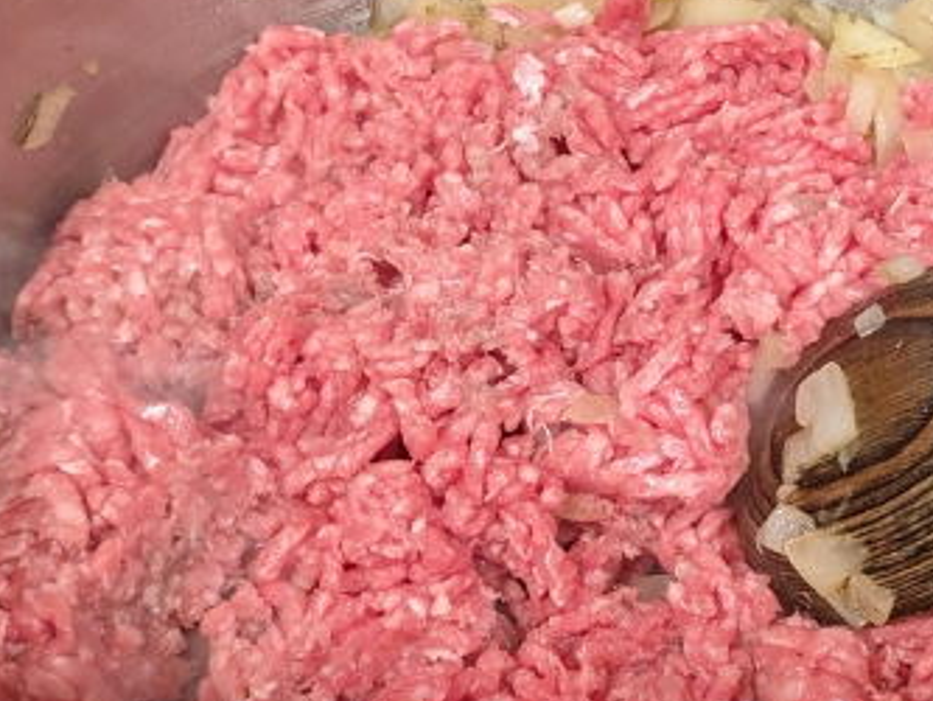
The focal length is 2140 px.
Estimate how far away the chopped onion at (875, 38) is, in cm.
43.8
